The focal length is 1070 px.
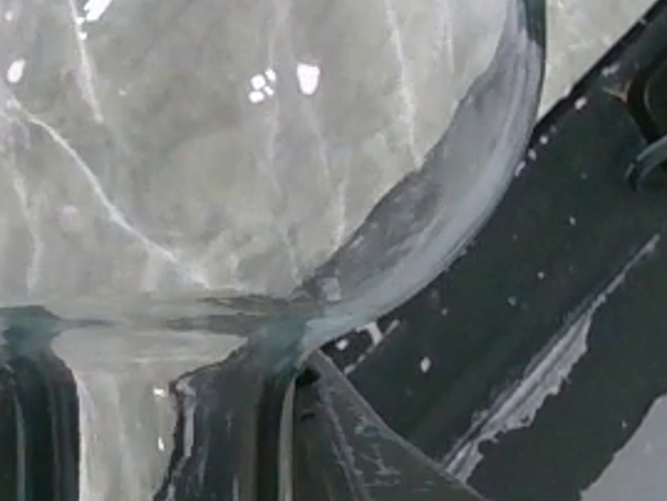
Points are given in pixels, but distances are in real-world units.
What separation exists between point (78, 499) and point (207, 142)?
0.04 m

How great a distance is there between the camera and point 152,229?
0.10 meters

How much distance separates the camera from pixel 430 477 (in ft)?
0.32

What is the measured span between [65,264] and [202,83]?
21mm

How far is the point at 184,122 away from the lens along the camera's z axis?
0.311 ft

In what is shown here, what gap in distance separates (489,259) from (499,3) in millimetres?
281

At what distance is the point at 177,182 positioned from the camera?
96 mm

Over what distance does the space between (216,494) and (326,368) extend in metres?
0.02

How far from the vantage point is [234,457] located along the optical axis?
11.4 centimetres

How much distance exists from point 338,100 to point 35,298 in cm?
3.4

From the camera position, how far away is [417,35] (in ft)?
0.34

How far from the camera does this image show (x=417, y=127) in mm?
105

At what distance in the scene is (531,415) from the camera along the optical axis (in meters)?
0.40

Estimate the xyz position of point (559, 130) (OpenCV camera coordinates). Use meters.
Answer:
(0.081, -0.044, 0.401)

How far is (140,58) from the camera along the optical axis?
0.303ft

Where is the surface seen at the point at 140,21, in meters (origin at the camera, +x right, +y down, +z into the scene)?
(-0.017, -0.020, 0.091)

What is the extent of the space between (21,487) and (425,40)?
62mm

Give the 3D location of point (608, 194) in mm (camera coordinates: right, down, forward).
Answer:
(101, -21, 414)
